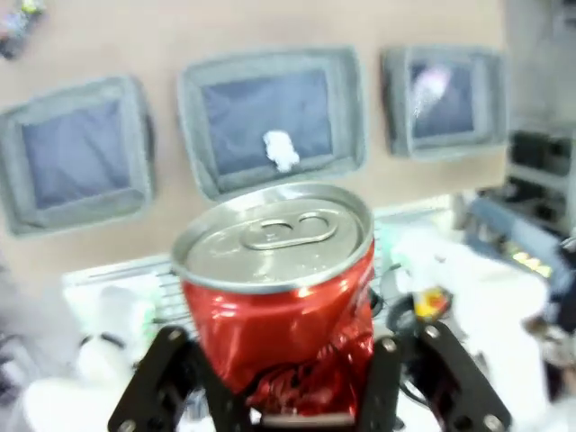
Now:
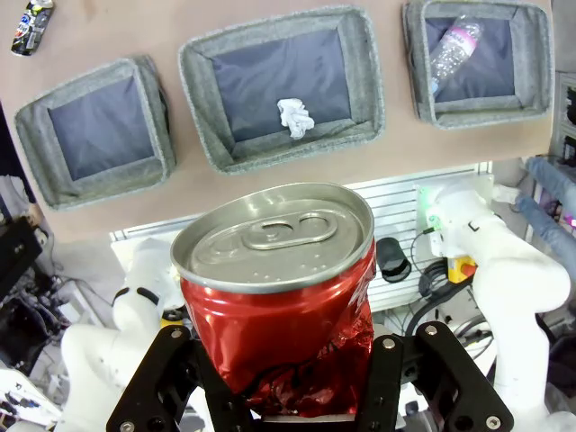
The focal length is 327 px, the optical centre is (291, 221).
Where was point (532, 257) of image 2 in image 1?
[503, 274]
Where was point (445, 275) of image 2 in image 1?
[411, 311]
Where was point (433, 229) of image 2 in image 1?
[399, 264]
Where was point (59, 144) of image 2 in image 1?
[28, 167]
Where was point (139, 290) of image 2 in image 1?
[104, 335]
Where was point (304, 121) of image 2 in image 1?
[290, 155]
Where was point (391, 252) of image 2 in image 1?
hidden
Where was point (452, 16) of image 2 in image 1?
[425, 62]
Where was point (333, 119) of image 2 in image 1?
[315, 155]
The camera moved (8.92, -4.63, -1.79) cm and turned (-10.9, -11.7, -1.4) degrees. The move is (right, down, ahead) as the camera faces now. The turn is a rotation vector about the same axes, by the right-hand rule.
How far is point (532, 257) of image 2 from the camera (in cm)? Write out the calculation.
Same point in image 1: (503, 274)
Lens distortion: too large to triangulate
Depth by eye ≈ 50.6 cm
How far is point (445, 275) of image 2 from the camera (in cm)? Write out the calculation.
Same point in image 1: (411, 311)
Lens distortion: too large to triangulate
Depth by eye ≈ 91.5 cm
